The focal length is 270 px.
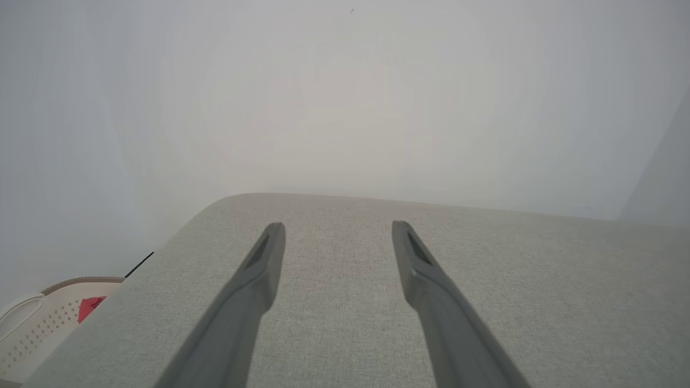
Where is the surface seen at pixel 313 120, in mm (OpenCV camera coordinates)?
(-74, -173, 627)

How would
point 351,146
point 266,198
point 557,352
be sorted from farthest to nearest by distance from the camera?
point 351,146, point 266,198, point 557,352

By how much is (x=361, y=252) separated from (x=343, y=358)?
13.6 cm

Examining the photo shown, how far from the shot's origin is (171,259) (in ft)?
1.138

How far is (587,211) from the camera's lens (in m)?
0.699

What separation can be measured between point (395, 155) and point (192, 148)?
51.8cm

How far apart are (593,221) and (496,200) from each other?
0.245 metres

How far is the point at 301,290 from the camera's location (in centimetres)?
30.1

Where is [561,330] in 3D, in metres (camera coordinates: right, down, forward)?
(0.213, 0.135, 0.262)

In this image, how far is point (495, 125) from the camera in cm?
61.4

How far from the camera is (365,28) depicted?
0.525 m

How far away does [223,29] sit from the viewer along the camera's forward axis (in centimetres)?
53.7

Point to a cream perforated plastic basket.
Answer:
(29, 330)

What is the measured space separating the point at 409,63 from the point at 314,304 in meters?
0.505

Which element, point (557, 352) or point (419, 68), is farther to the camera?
point (419, 68)

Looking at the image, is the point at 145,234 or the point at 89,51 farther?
the point at 145,234

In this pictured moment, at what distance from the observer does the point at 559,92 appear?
1.882 ft

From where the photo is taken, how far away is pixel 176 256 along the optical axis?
35.1 cm
